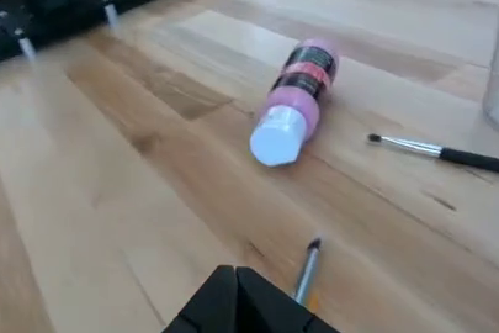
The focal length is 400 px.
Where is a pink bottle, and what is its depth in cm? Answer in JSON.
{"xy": [291, 101], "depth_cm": 21.9}
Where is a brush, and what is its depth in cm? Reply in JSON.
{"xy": [307, 270], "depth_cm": 17.5}
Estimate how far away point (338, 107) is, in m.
0.259
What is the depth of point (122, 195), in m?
0.239
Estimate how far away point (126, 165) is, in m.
0.260
